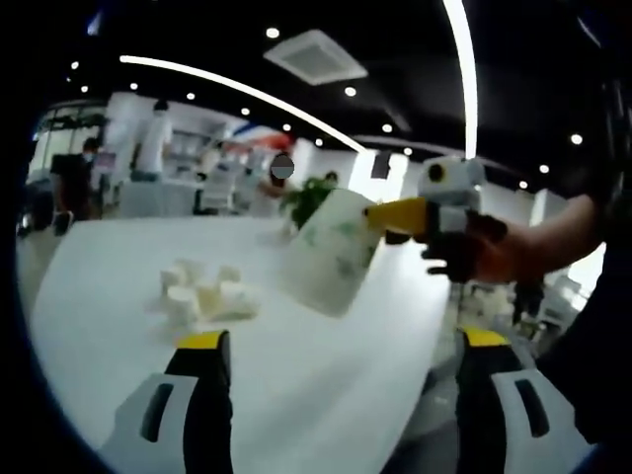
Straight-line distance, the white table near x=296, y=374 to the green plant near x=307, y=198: 651 mm.
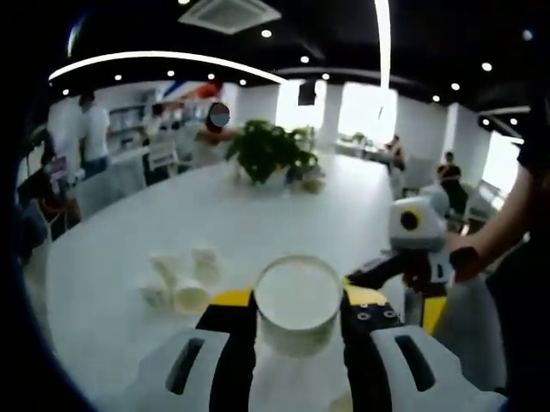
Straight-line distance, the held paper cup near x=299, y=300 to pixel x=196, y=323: 289 mm.
